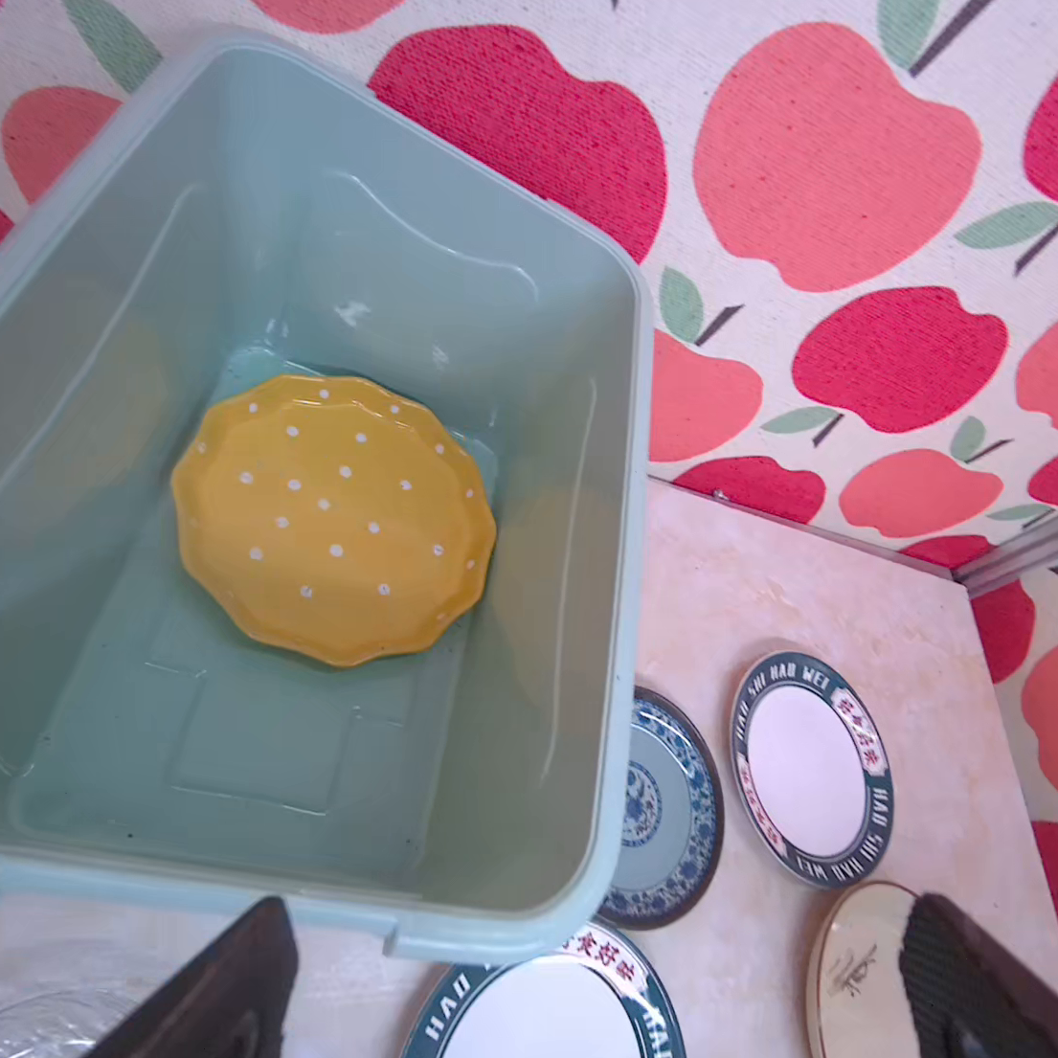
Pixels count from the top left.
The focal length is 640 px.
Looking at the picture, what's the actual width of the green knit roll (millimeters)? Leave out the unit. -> not found
